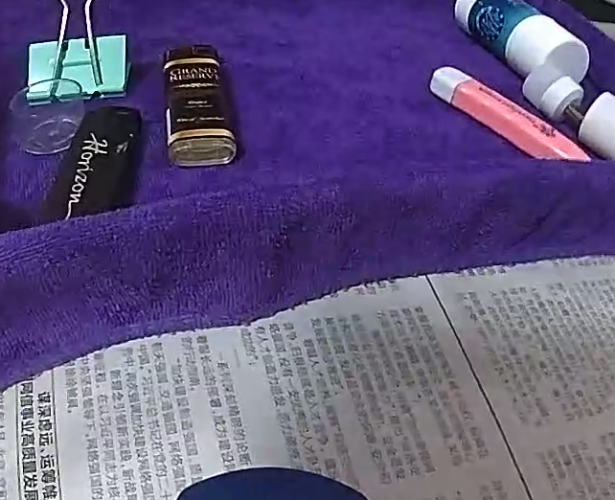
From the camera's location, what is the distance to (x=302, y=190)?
14.4cm

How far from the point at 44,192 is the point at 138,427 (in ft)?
0.311

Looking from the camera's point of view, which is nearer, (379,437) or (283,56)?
(379,437)

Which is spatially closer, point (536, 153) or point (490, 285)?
point (490, 285)

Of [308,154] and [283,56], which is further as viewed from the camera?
[283,56]

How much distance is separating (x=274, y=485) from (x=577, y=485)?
8.7 centimetres

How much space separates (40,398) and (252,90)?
15.3 centimetres

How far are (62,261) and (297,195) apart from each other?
5.8 cm

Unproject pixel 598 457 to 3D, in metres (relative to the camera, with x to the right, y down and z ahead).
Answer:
(0.082, 0.053, 0.142)

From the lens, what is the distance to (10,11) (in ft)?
0.808

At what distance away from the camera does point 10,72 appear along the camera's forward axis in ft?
0.764

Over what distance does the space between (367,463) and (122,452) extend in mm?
59

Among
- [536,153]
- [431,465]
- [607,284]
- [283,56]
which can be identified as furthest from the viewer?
[283,56]

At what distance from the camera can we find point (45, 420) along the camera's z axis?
132mm

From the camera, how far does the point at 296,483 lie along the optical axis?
0.334 ft

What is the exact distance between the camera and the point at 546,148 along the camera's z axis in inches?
8.89

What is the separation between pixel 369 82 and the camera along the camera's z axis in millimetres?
256

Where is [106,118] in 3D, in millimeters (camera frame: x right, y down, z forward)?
(-69, -49, 198)

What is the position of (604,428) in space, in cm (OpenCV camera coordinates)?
(8.7, 4.7, 15.0)

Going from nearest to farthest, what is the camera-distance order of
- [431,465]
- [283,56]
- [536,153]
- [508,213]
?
[431,465] → [508,213] → [536,153] → [283,56]

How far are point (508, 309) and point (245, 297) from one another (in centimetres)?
8.3

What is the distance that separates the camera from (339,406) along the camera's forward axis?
0.475ft

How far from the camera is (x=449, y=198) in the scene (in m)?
0.157
